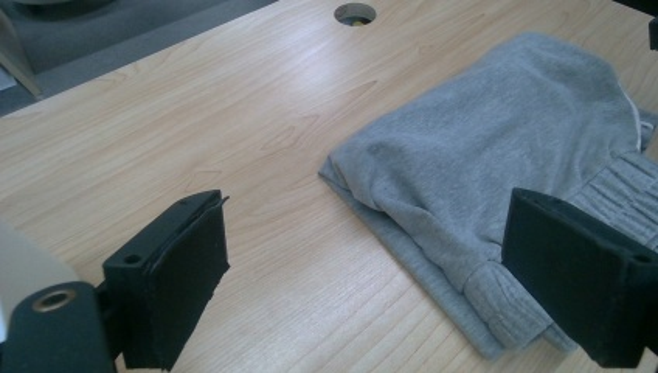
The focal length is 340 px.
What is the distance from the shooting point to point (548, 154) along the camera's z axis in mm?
219

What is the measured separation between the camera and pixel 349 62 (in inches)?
13.57

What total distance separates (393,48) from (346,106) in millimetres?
100

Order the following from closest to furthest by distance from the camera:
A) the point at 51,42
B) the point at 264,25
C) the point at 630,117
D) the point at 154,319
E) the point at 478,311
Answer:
the point at 154,319, the point at 478,311, the point at 630,117, the point at 264,25, the point at 51,42

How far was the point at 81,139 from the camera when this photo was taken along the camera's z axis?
0.971 ft

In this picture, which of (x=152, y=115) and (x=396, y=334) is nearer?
(x=396, y=334)

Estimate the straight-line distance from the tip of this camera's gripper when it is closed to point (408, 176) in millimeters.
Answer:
110

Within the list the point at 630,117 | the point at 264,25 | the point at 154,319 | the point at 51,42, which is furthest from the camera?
the point at 51,42

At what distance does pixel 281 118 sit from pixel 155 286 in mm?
253

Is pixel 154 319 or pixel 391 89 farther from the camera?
pixel 391 89

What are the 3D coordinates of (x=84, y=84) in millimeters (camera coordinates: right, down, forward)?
(-247, -102, 336)

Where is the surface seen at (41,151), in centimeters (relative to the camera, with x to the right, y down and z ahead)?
(-25.0, -3.0, 28.9)

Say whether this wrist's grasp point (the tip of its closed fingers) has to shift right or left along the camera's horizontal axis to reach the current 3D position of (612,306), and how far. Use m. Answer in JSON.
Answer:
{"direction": "right", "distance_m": 0.043}

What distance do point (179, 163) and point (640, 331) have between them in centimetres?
28.6

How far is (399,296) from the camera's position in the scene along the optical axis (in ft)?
0.708

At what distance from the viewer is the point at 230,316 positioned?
21.1 centimetres

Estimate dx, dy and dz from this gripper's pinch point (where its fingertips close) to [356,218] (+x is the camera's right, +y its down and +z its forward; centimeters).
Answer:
(1.0, 1.6, 13.3)

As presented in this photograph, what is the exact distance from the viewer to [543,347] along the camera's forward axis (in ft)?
0.648

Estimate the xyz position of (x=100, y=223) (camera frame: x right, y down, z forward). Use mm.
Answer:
(-172, 27, 250)

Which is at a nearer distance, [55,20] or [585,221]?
[585,221]

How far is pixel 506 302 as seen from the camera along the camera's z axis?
178 mm

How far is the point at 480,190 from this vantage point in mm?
220

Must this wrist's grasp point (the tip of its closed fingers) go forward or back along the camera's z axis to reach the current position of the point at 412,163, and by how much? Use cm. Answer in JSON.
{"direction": "forward", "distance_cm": 10.1}

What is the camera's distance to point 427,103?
9.60 inches

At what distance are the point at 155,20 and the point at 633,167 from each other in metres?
1.709

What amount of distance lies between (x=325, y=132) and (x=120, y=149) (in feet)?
0.580

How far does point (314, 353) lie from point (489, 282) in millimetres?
109
